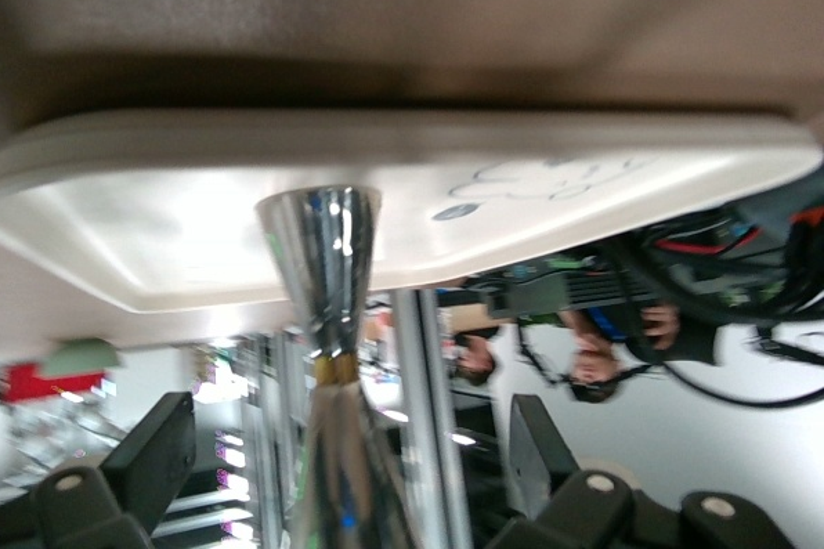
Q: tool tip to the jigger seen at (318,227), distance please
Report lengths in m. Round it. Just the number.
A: 0.07
